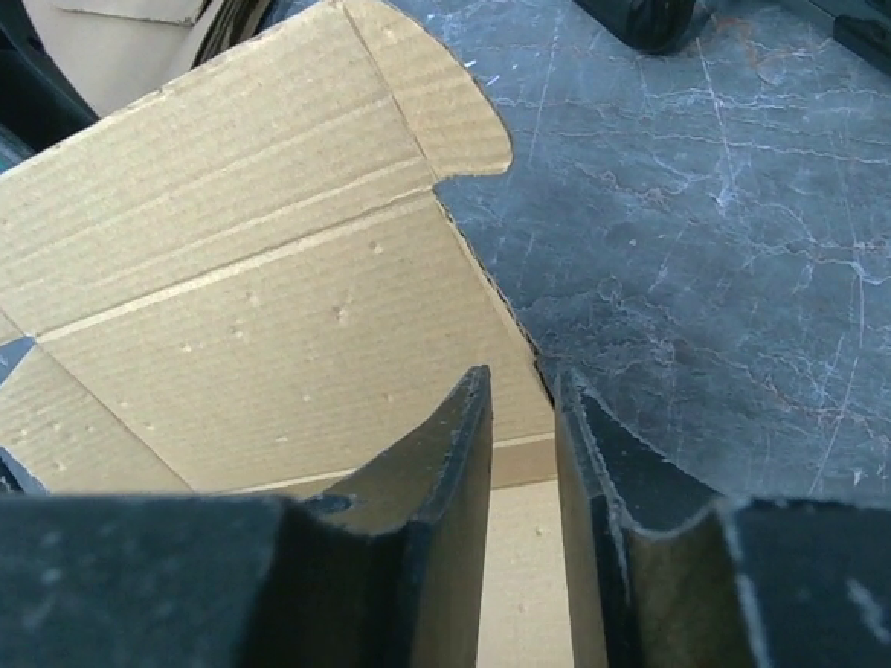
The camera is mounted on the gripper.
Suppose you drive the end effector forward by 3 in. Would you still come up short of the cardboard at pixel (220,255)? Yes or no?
No
